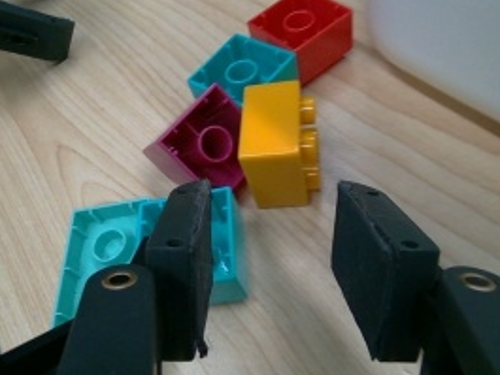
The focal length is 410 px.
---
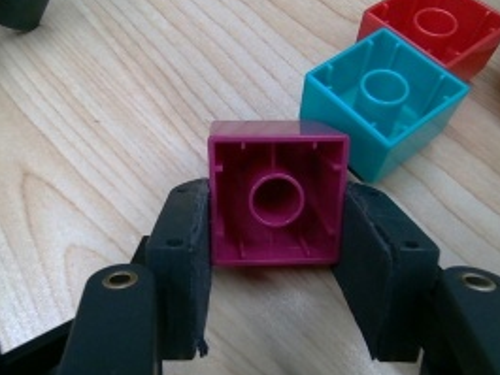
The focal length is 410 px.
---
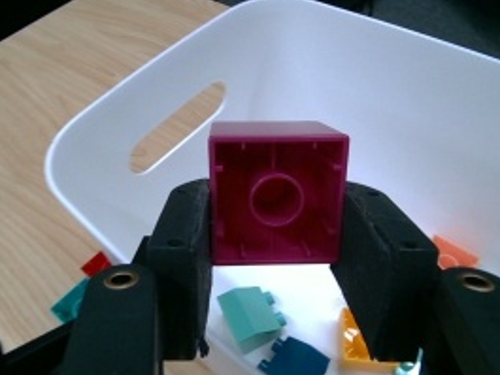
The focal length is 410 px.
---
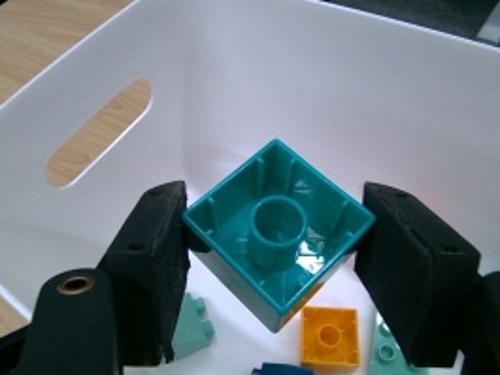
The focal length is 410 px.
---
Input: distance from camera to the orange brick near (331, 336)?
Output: approx. 226 mm
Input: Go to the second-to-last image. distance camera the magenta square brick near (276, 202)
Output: approx. 102 mm
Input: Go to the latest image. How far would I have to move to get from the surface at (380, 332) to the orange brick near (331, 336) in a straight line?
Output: approx. 30 mm
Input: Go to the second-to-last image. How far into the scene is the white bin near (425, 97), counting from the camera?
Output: approx. 233 mm
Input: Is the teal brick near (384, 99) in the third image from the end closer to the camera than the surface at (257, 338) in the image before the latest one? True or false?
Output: true
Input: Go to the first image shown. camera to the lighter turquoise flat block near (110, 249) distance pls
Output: approx. 144 mm
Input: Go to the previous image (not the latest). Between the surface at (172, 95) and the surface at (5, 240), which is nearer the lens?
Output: the surface at (172, 95)
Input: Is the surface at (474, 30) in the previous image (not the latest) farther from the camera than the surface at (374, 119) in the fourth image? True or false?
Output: true
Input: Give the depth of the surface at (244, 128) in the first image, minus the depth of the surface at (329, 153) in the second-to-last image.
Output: 36 mm
